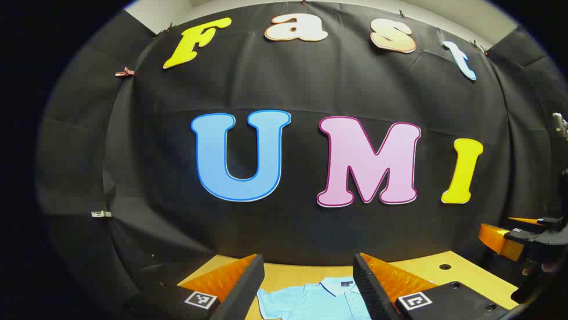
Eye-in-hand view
From where the picture was taken, the point at column 326, row 78 is about 55.6 centimetres away.
The depth of the point at column 444, row 202 is 47.7 centimetres.
The point at column 431, row 270 is at a depth of 39.6 centimetres.
Measured point to point, the point at column 326, row 78 and the point at column 303, row 240 are 62.4 centimetres apart.
The real-world distance between the point at column 322, row 64 and the point at column 431, row 270 is approximately 95.0 centimetres.
The camera is separated from the point at column 214, row 79 by 59.5 centimetres.
Looking through the camera, the point at column 322, row 64 is about 56.3 centimetres away.
Relative to the camera, the point at column 303, row 240 sits at a depth of 57.4 centimetres.
